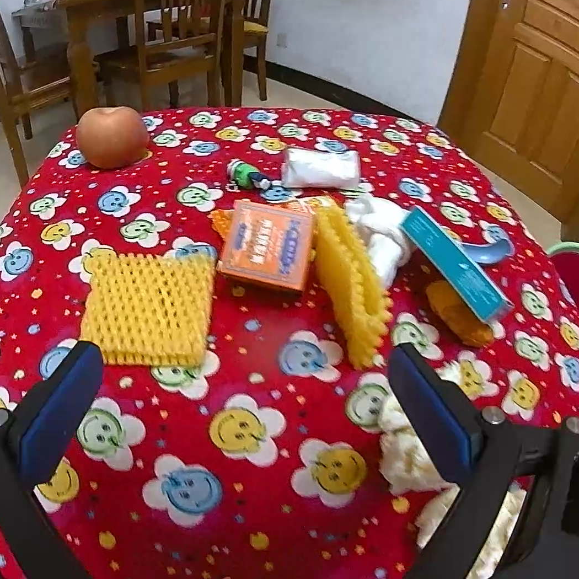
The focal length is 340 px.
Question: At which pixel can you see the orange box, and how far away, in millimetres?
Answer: (269, 246), 187 mm

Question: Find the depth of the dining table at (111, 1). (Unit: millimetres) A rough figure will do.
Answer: 815 mm

